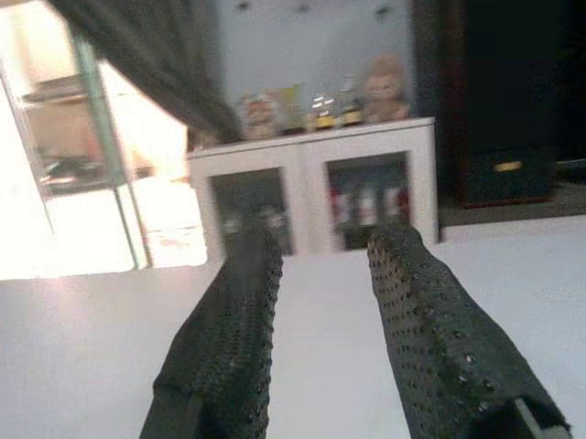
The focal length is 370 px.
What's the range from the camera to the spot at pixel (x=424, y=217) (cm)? Depth: 101.1cm.
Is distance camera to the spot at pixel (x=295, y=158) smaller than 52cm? no
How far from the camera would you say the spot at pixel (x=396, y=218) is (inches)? Somewhere near 42.3in.
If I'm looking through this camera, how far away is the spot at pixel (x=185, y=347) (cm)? Roughly 6.1cm.
